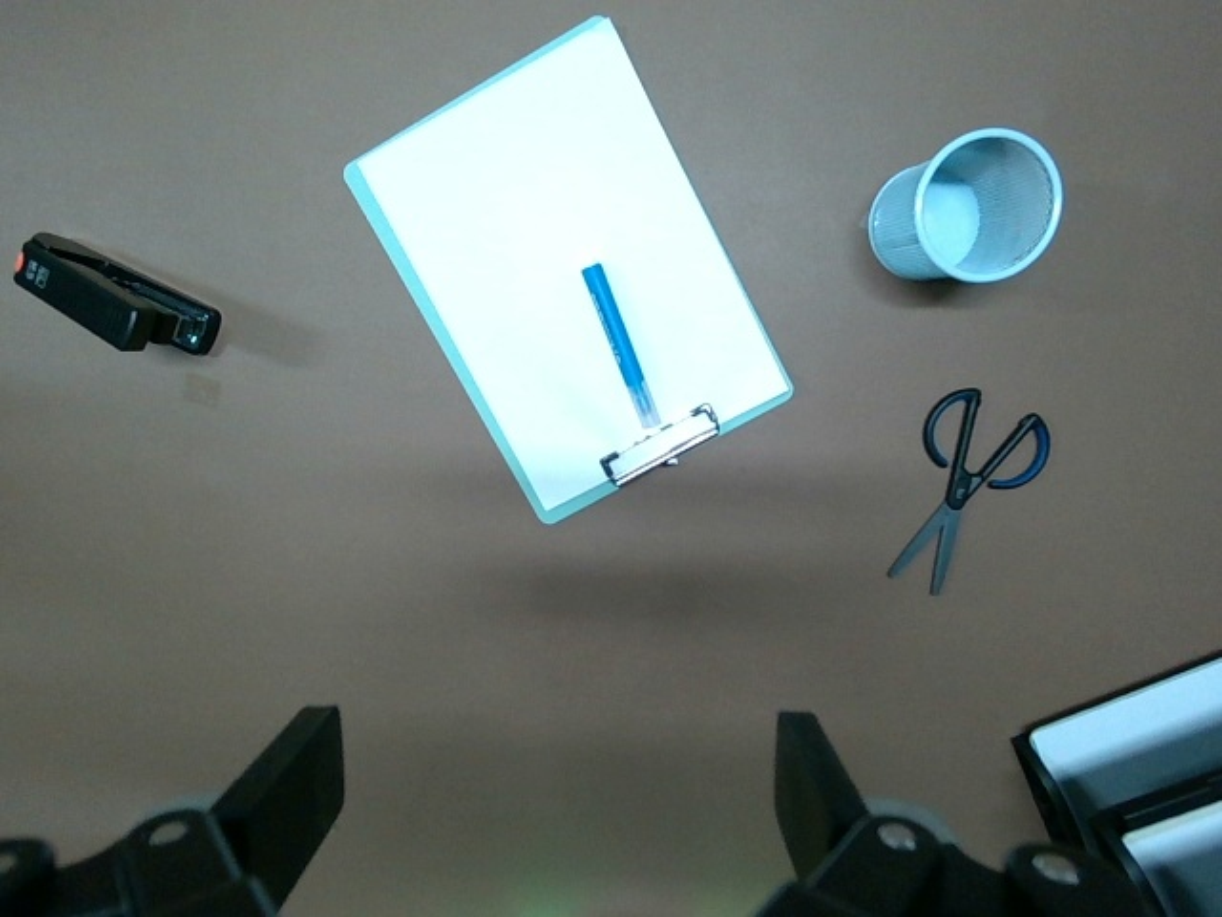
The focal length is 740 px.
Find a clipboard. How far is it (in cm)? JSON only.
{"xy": [545, 172], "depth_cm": 54.1}
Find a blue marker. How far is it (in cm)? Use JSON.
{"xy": [596, 277], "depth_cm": 54.0}
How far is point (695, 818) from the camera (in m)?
0.629
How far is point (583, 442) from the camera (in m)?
0.574
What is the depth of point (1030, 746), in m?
0.593
